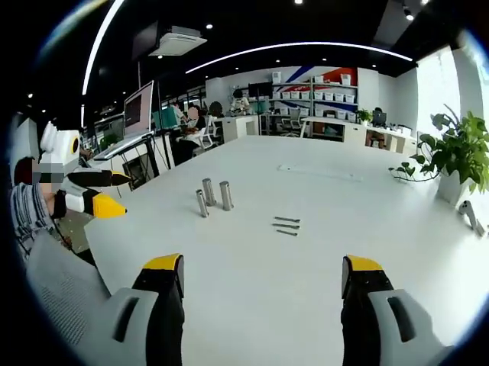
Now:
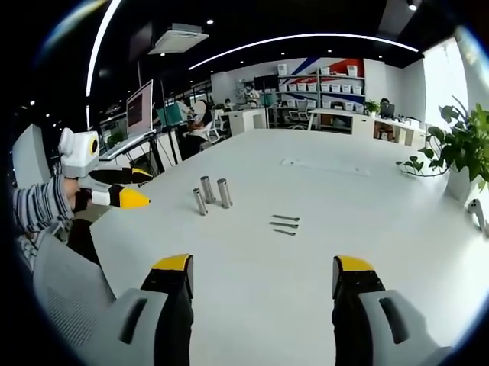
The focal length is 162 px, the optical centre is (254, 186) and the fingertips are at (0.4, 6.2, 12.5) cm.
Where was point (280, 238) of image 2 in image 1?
[282, 239]
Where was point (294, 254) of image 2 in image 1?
[296, 254]
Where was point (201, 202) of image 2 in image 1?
[203, 204]
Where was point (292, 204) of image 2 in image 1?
[291, 207]
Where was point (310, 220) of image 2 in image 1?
[310, 222]
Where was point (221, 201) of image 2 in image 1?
[223, 204]
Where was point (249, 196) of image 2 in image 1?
[249, 199]
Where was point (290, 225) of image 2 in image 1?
[292, 226]
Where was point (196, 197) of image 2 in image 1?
[199, 198]
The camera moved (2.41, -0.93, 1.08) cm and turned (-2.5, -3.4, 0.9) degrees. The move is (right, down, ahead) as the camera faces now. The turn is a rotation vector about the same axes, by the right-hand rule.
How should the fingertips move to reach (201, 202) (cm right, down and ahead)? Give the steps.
In image 1: (203, 204)
Lens distortion: small
Without the rotation = (203, 204) rotated by (2.5, 3.4, -0.9) degrees = (214, 197)
Parallax in x = 214 − 201 = 13 px
Pixels from centre = 214 − 254 = -40 px
Depth = (focal length × move right − pixels from centre × move ahead) / parallax = (162 × 2.41 − (-40) × 1.08) / 13 = (390.42 − (-43.2)) / 13 = 433.62 / 13 = 33.4 cm
Right of the camera ≈ -11.3 cm
Down from the camera ≈ 3.4 cm
Offset = (right, down, depth) − fingertips = (-11.3, 3.4, 33.4) − (0.4, 6.2, 12.5) = (-11.7, -2.8, 20.9) cm
Between the fingers? no
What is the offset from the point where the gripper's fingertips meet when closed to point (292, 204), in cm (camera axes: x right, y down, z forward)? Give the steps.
In image 1: (291, 207)
Lens distortion: small
Without the rotation = (291, 207) rotated by (2.5, 3.4, -0.9) degrees = (301, 199)
Parallax in x = 301 − 292 = 9 px, too small to triangulate
Depth by eye ≈ 34.4 cm
Right of the camera ≈ 8.2 cm
Down from the camera ≈ 4.0 cm
Offset = (right, down, depth) − fingertips = (8.2, 4.0, 34.4) − (0.4, 6.2, 12.5) = (7.8, -2.2, 21.9) cm
Between the fingers? no
